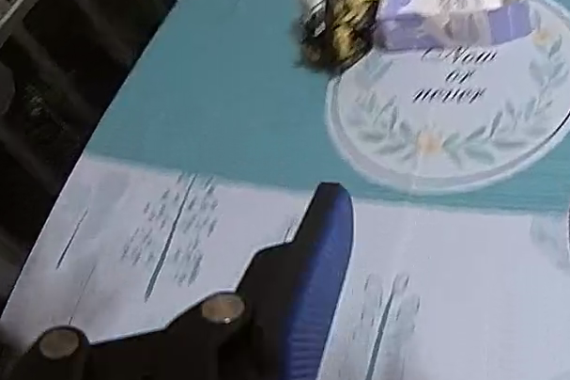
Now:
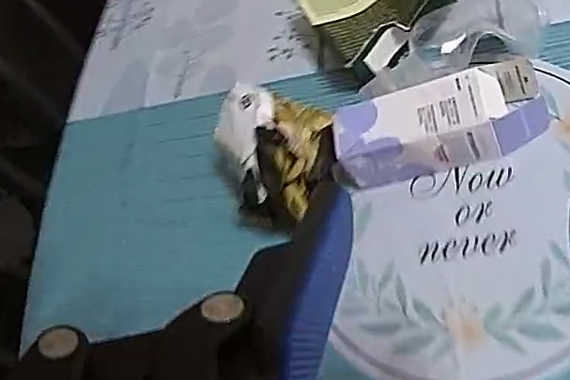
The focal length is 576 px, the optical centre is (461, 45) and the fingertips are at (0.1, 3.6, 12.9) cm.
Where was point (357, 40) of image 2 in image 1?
out of view
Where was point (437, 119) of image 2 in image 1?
[451, 5]
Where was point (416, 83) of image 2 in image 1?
out of view
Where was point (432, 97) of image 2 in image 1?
out of view
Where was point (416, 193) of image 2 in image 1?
[425, 59]
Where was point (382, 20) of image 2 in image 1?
out of view
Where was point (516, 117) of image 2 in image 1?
[504, 12]
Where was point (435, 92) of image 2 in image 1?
out of view
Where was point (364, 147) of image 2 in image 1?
[397, 14]
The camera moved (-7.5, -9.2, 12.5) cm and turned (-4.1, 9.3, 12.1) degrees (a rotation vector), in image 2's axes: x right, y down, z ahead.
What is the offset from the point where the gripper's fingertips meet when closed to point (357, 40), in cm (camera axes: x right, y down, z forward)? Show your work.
Same point in image 1: out of view, so can't triangulate
Depth by eye ~ 36.6 cm
Right of the camera = (x - centre x) * depth / focal length = (357 - 461) * 36.6 / 576 = -6.6 cm
Down from the camera = (y - centre y) * depth / focal length = (40 - 45) * 36.6 / 576 = -0.3 cm
From the fingertips = (right, down, depth) - fingertips = (-6.6, -0.3, 36.6) - (0.1, 3.6, 12.9) = (-6.7, -3.9, 23.7) cm
Is that point where the fingertips would close? no
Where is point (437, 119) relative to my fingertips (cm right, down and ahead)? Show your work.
Same point in image 1: (451, 5)
Lens distortion: small
Without the rotation = (451, 5) rotated by (4.1, -9.3, -12.1) degrees = (344, -24)
Parallax in y = -24 - 119 = -143 px
Pixels from centre = -24 - 45 = -69 px
Depth = (focal length * move down - pixels from centre * move ahead) / parallax = (576 * (-9.2) - (-69) * 12.5) / (-143) = (-5299.2 - (-862.5)) / (-143) = -4436.7 / (-143) = 31.0 cm
Right of the camera = (x - centre x) * depth / focal length = (437 - 461) * 31.0 / 576 = -1.3 cm
Down from the camera = (y - centre y) * depth / focal length = (119 - 45) * 31.0 / 576 = 4.0 cm
From the fingertips = (right, down, depth) - fingertips = (-1.3, 4.0, 31.0) - (0.1, 3.6, 12.9) = (-1.4, 0.4, 18.1) cm
Is that point where the fingertips would close? no
